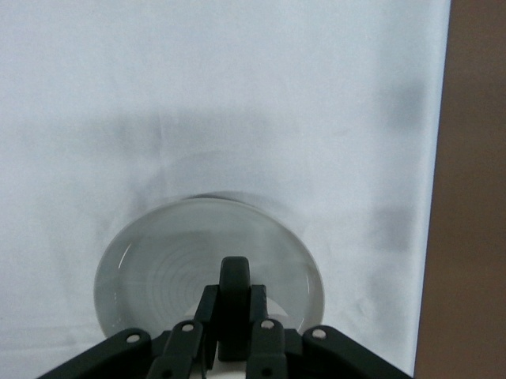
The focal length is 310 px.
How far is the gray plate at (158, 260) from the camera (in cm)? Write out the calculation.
Actual span ≈ 16.8 cm
Opposite edges: (97, 270), (313, 262)
Span in the image = √((313 - 97)² + (270 - 262)²) = 216 px
Depth = focal length · actual span / span in the image = 310 · 16.8 / 216 = 24.1 cm
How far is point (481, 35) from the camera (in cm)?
20.0
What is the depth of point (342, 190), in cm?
23.0
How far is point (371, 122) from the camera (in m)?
0.216
